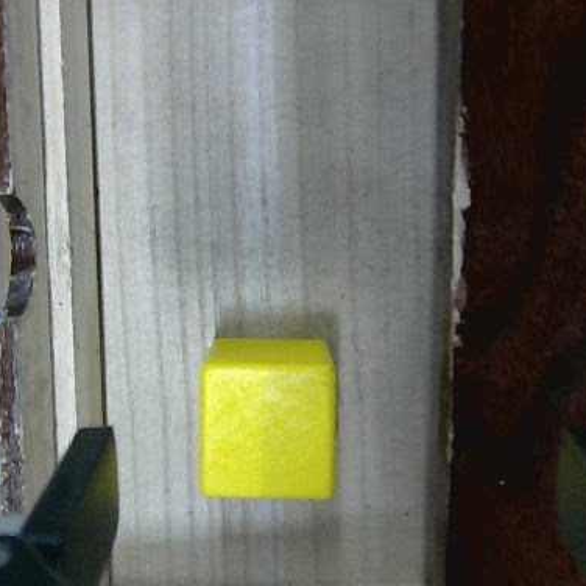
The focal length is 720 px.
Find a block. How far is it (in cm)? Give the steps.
Location: (267, 402)
Edge pixels: (266, 498), (270, 341)
Size in pixels = √((270 − 266)² + (498 − 341)²) = 157 px
Real size ≈ 5.9 cm
Distance = focal length × real size / size in pixels = 720 × 5.9 / 157 = 27.1 cm
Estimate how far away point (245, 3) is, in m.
0.302
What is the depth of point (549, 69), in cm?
21.9
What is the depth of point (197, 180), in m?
0.304
